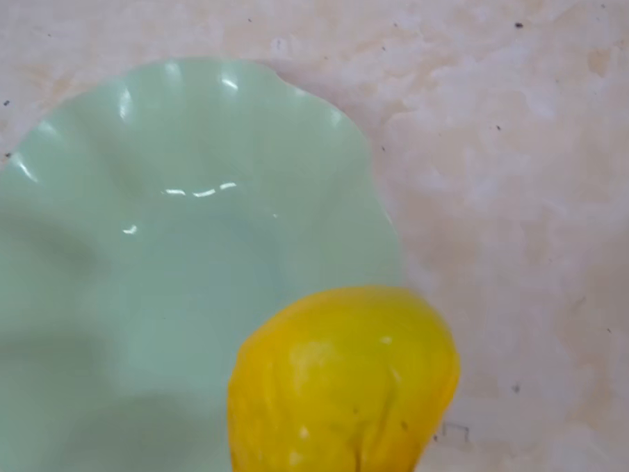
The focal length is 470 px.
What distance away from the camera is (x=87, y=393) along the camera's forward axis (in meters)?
0.251

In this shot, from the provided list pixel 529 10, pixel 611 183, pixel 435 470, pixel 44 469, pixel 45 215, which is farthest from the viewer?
pixel 529 10

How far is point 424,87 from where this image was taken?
12.90 inches

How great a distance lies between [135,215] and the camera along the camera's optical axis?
297 millimetres

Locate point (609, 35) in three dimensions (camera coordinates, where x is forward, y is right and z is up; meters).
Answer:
(0.328, 0.204, 0.128)

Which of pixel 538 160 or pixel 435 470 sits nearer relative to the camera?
pixel 435 470

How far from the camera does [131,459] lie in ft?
0.707

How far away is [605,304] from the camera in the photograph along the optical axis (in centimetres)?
26.3

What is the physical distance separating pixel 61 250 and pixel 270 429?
9.27 inches

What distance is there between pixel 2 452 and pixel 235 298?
131mm

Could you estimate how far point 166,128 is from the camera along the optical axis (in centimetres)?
28.7

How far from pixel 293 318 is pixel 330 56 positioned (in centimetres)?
28.2

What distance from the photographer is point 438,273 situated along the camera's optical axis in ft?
0.915

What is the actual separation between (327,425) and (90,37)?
38.4 cm

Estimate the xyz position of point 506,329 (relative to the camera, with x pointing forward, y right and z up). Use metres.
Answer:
(0.263, 0.109, -0.050)

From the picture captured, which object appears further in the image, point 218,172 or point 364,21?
point 364,21

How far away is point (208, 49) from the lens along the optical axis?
35.9 cm

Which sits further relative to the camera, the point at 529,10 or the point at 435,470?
the point at 529,10

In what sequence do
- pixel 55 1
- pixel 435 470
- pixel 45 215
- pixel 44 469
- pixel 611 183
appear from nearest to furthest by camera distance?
1. pixel 44 469
2. pixel 435 470
3. pixel 45 215
4. pixel 611 183
5. pixel 55 1

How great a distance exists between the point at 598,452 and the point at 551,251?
104mm

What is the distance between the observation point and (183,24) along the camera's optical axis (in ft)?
1.216

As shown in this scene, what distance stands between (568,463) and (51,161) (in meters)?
0.319

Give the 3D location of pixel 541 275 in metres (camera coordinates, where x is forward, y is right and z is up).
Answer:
(0.273, 0.133, -0.022)
